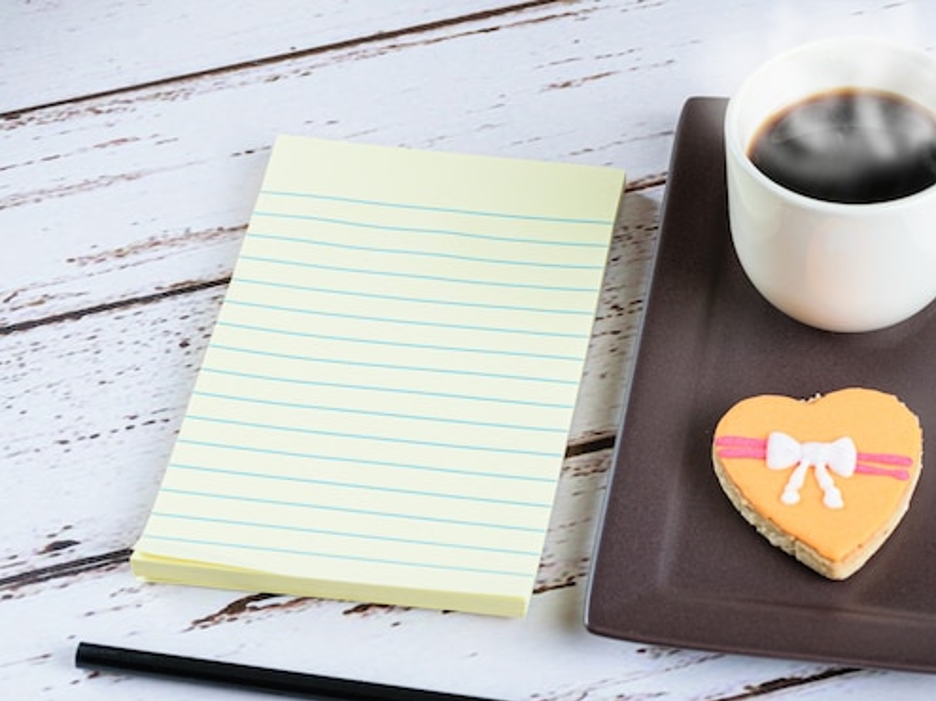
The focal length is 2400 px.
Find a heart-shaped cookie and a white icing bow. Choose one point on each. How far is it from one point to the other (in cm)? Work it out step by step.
Heart-shaped cookie: at (821, 473), depth ~ 62.4 cm
White icing bow: at (812, 460), depth ~ 62.7 cm
Difference in the image plane ~ 0.4 cm
Depth difference = 62.7 - 62.4 = 0.3 cm
Straight-line distance = sqrt(difference in the image plane**2 + depth difference**2) = sqrt(0.4**2 + 0.3**2) = 0.5 cm
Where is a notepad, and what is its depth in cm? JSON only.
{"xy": [390, 378], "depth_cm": 67.2}
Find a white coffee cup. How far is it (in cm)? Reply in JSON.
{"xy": [872, 235], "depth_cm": 62.6}
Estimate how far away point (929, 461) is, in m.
0.634
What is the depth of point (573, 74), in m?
0.760
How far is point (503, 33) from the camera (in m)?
0.777
